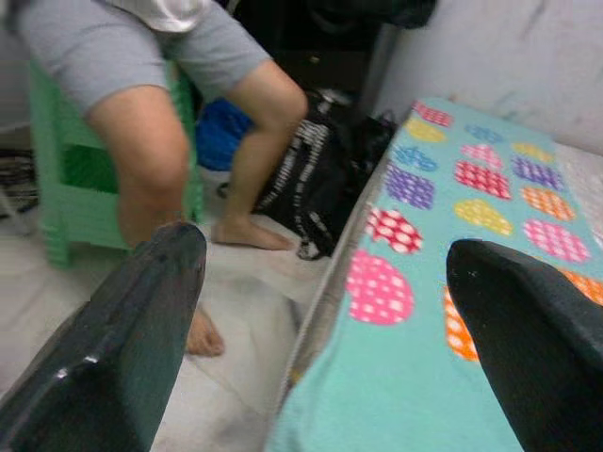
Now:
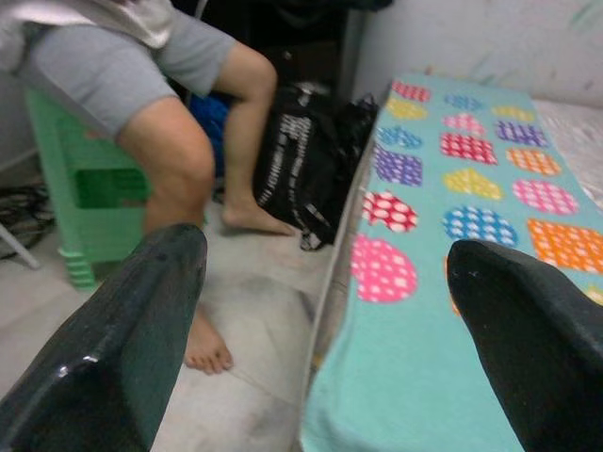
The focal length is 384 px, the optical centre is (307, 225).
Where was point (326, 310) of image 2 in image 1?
[313, 322]
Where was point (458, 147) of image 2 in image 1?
[473, 177]
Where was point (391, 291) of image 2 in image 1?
[385, 313]
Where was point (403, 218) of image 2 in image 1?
[408, 240]
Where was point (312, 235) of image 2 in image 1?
[311, 244]
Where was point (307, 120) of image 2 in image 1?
[324, 127]
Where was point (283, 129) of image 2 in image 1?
[298, 133]
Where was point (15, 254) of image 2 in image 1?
[5, 217]
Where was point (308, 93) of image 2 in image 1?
[329, 101]
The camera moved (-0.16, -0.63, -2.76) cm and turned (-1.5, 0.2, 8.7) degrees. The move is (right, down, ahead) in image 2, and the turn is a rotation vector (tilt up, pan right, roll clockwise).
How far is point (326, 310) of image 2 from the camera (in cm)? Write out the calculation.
Match in image 1: (313, 322)
Lens distortion: small
With the camera's turn undone = (313, 322) rotated by (1.5, -0.2, -8.7) degrees = (325, 309)
Disparity in x = 325 − 326 = -1 px, too small to triangulate
Depth ≈ 54.5 cm
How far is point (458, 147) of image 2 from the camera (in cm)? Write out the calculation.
Match in image 1: (473, 177)
Lens distortion: small
With the camera's turn undone = (473, 177) rotated by (1.5, -0.2, -8.7) degrees = (462, 142)
Disparity in y = 142 − 147 = -5 px, too small to triangulate
Depth ≈ 94.8 cm
